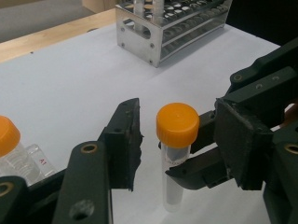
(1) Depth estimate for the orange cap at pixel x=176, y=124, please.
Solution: 9.4 cm
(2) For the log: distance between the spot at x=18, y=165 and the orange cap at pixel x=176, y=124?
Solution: 9.9 cm
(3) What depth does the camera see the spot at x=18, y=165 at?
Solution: 12.3 cm
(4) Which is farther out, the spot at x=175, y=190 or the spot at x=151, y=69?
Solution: The spot at x=151, y=69
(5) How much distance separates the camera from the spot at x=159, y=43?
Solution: 31.5 cm
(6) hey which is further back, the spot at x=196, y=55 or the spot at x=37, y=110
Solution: The spot at x=196, y=55
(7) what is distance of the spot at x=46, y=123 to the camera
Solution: 25.5 cm
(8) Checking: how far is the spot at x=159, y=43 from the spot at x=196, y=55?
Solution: 10.2 cm
